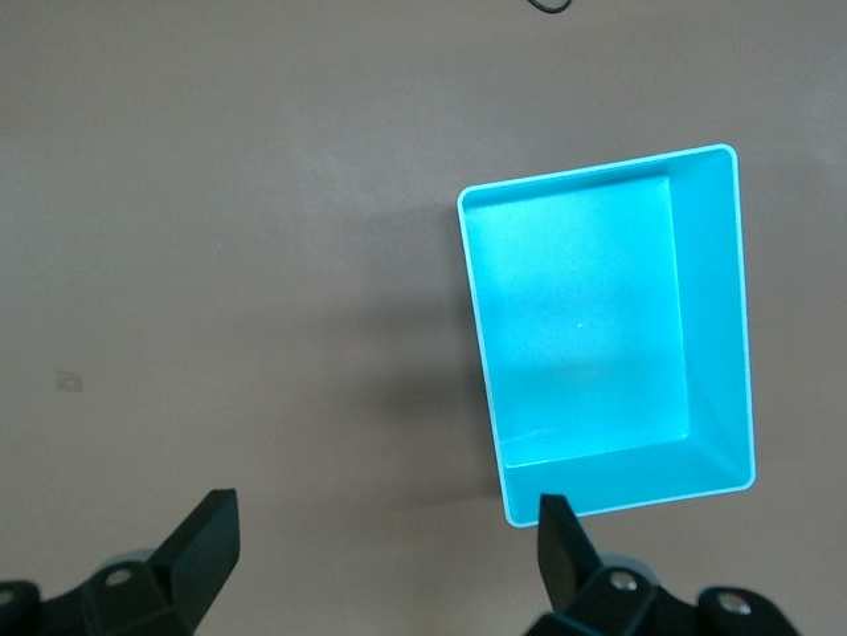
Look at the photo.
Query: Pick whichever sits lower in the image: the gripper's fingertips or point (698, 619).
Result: Point (698, 619).
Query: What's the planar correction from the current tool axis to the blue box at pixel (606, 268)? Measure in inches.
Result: Right: 8.1 in; up: 2.8 in.
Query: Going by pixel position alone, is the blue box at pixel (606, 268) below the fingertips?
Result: No.
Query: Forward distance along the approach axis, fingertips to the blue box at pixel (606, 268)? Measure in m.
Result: 0.390 m.
